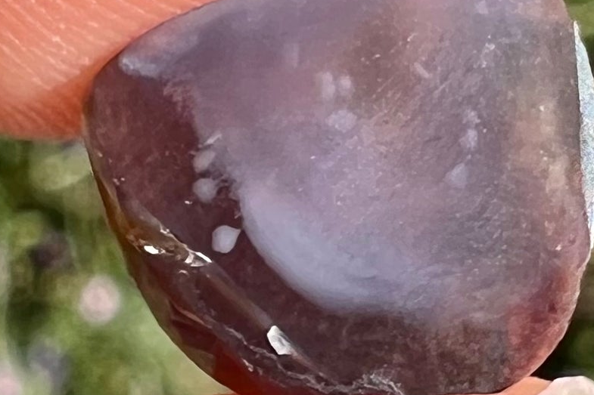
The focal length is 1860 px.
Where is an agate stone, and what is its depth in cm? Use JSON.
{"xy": [356, 172], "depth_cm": 5.4}
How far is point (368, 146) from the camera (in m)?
0.054
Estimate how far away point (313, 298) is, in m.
0.054
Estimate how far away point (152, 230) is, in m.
0.055
